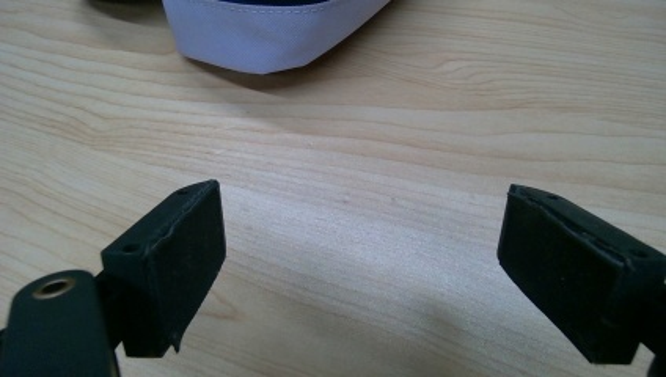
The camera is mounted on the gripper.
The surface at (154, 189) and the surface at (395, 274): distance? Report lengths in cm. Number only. 10.9
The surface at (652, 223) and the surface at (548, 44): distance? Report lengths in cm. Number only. 11.3
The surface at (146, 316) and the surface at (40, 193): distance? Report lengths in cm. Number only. 13.1
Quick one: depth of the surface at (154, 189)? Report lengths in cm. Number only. 15.0
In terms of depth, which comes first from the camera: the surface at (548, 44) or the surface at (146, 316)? surface at (146, 316)
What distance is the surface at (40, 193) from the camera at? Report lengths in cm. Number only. 15.1
